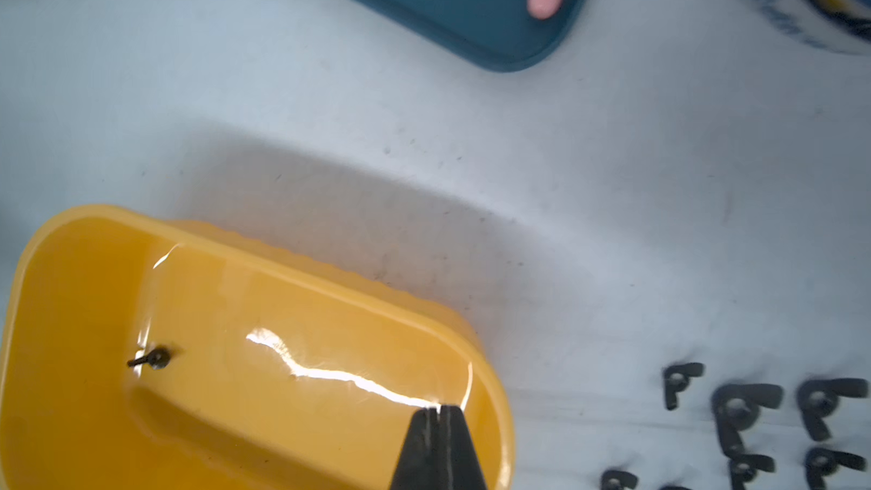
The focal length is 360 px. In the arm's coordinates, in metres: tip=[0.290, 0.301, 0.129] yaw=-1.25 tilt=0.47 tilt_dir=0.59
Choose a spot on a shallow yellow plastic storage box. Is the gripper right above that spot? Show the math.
Shallow yellow plastic storage box: at (243, 445)
Going straight down, the gripper lands at: (470, 317)
Offset right in the image ≈ -0.141 m
Offset up in the image ≈ -0.082 m
Image right, in the arm's axes = (cos(yaw), sin(yaw)) = (cos(-1.25), sin(-1.25)) = (0.315, -0.949)
Image up, in the arm's axes = (-sin(yaw), cos(yaw)) = (0.949, 0.315)
Move = offset right · image right + offset up · image up = -0.141 · (0.315, -0.949) + (-0.082) · (0.949, 0.315) = (-0.122, 0.108) m
Target = tip + move = (0.290, 0.301) + (-0.122, 0.108) = (0.168, 0.409) m
Length of the move = √((-0.122)² + 0.108²) = 0.163 m
Lined up (within 0.02 m)? 0.163 ≥ 0.02, so no
